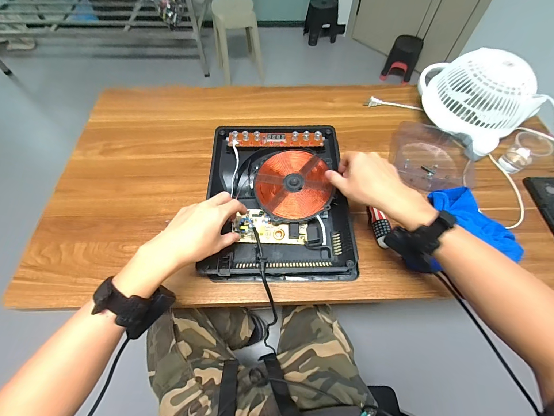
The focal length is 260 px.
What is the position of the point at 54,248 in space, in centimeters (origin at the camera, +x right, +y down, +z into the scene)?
(-43.2, 7.9, 50.8)

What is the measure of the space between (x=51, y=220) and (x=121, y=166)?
17.0cm

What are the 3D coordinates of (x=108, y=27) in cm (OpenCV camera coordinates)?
(-120.5, -128.5, 187.5)

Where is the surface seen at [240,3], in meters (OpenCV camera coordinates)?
(-0.228, -1.257, 1.615)

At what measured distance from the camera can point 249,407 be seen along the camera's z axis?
1.712 feet

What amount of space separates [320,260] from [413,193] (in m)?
0.197

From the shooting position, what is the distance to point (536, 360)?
0.899ft

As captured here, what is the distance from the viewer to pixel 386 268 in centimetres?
49.9

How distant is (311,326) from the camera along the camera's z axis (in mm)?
679

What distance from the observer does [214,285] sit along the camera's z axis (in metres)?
0.475

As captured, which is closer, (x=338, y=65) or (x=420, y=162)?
(x=420, y=162)

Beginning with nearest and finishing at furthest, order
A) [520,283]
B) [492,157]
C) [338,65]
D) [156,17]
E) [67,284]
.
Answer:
1. [520,283]
2. [67,284]
3. [492,157]
4. [156,17]
5. [338,65]

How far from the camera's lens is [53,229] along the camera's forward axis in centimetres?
52.5

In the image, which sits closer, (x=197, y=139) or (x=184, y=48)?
(x=197, y=139)

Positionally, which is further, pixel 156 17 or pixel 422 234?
pixel 156 17

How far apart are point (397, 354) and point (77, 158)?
3.475 ft

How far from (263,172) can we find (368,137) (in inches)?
12.51

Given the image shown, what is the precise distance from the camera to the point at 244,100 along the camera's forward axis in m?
0.749

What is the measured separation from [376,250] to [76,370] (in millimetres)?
477

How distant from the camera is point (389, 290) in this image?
1.553 ft

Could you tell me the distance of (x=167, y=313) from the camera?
0.637m

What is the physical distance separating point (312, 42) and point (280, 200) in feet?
8.082

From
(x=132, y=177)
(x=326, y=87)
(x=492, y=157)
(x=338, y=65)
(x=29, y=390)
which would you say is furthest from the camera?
(x=338, y=65)
